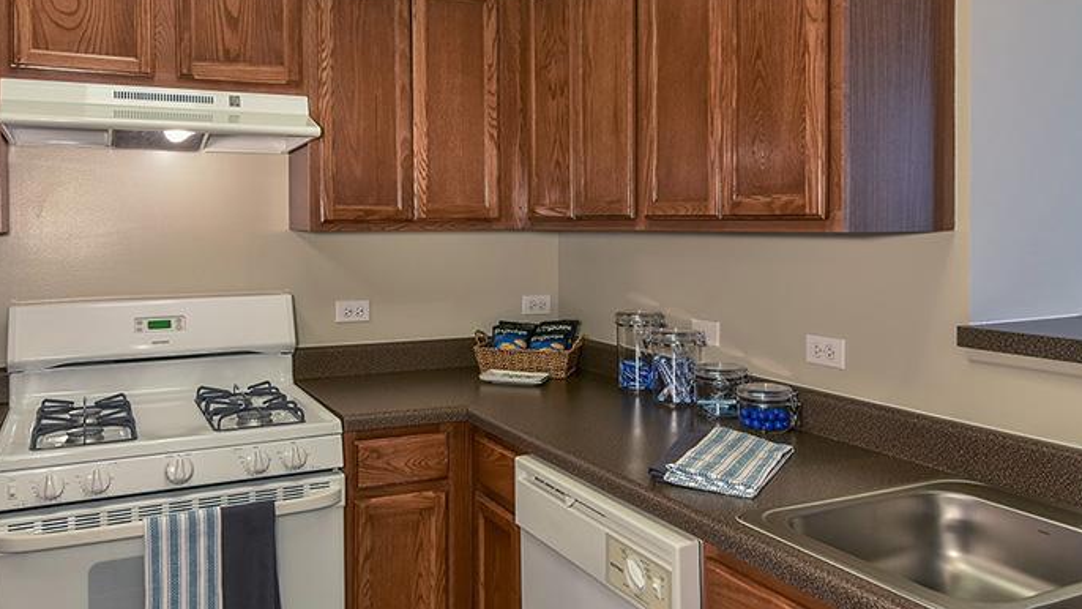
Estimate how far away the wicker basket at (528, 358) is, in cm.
288.7
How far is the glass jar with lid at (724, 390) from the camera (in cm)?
239.1
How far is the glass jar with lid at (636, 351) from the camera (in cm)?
272.3
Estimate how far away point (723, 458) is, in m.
1.810
